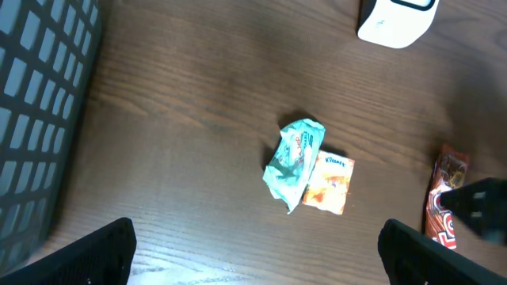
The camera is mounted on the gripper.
**Question:** How far forward of the tool tip is the teal packet near column 289, row 169, along the tool axis? Roughly is fine. Write numbers in words.
**Answer:** twenty centimetres

**Question:** Tell me the distance from the viewpoint to the white barcode scanner. Roughly is fine. Write numbers in words.
**Answer:** thirty-four centimetres

**Question:** quick check: the red wrapper left or right of the tool tip
**Answer:** right

**Question:** Along the tool's pointing axis, how far past the tip is the red wrapper? Roughly is fine. Write numbers in words.
**Answer:** twenty-seven centimetres

**Question:** Quick check: fingertips to the orange packet near column 325, row 197, along the approach axis, how far? Roughly is fine. Write numbers in words.
**Answer:** nineteen centimetres

**Question:** Side offset from my fingertips to the white barcode scanner? Roughly is fine. Write numbers in words.
**Answer:** right: nineteen centimetres

